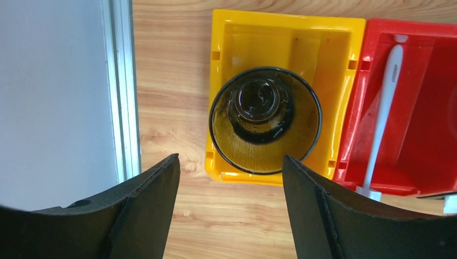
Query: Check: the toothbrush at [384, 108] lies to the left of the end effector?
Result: no
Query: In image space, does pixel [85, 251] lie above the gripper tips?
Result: no
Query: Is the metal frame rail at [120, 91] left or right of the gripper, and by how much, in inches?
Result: left by 6.2 inches
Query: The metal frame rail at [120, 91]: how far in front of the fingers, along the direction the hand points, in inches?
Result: 6.6 inches
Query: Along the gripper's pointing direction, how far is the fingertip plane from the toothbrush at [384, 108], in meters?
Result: 0.094 meters
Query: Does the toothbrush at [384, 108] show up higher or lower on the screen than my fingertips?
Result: higher
